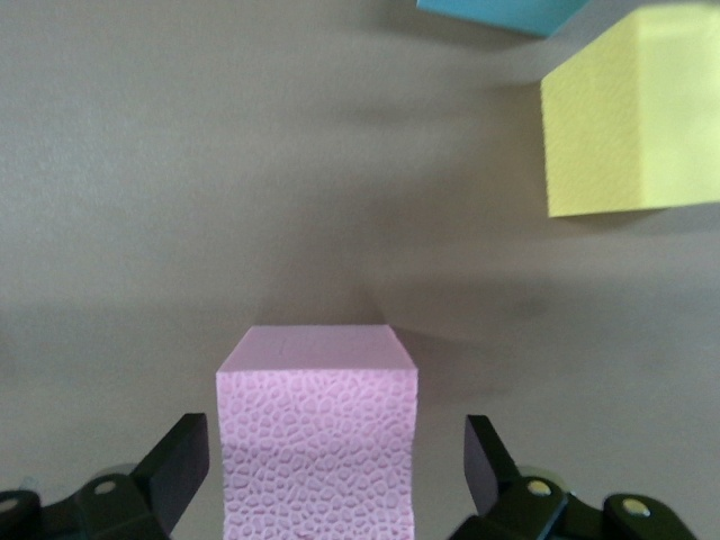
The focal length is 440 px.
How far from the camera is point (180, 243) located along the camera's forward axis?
0.182m

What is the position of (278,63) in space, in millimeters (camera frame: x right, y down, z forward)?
(-35, -86, 177)

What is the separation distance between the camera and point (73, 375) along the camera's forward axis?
18.4cm

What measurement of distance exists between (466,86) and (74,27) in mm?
159

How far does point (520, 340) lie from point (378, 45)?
0.141m

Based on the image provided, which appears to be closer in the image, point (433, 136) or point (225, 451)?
point (225, 451)

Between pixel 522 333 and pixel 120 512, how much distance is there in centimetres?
16.4

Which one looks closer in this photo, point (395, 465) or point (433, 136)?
point (395, 465)

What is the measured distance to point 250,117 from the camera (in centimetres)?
17.9

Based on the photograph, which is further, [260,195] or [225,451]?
[260,195]

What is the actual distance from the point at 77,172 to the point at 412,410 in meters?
0.162

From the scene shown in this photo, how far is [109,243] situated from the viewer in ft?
0.589

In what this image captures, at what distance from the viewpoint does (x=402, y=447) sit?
12.7 centimetres

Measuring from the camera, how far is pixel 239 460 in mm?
124

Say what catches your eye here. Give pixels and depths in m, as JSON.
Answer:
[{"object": "pink block", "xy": [316, 434], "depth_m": 0.125}]

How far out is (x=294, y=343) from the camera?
0.157 metres

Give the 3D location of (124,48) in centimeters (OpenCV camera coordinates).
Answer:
(-9.6, -9.0, 17.2)

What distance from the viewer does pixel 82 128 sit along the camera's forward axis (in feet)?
0.572
